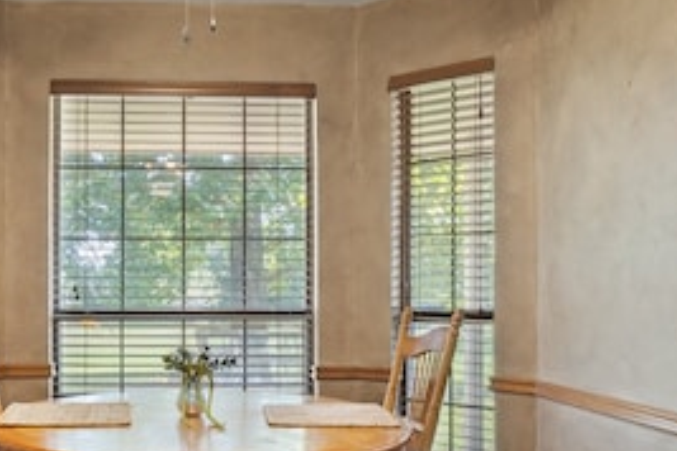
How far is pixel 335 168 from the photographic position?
3868 mm

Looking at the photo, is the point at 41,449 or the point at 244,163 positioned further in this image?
the point at 244,163

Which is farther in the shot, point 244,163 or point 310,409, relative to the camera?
point 244,163

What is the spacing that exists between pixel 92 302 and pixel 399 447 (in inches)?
80.2

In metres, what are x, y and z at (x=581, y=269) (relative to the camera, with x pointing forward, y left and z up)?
(3.13, -0.86, -0.18)

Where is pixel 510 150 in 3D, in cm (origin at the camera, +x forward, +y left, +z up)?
(356, -69, 29)

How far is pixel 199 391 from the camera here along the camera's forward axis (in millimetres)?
2229

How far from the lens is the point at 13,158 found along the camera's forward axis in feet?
11.5

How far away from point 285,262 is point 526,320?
1112 mm

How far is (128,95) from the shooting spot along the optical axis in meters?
3.70

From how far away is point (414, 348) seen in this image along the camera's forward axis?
106 inches

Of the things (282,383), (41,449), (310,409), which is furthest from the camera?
(282,383)

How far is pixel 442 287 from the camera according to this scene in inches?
146

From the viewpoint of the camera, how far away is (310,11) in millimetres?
3924

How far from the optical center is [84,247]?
3.62 m

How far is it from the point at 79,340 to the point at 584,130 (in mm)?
2301

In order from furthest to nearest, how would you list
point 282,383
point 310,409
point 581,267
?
1. point 282,383
2. point 581,267
3. point 310,409

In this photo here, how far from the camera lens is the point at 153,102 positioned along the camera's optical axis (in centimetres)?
376

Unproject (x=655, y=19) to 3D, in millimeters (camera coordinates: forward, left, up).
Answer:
(2770, -942, 617)

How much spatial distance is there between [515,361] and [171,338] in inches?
60.6

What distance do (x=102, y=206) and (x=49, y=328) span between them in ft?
2.07

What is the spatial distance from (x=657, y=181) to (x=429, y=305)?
1266 mm
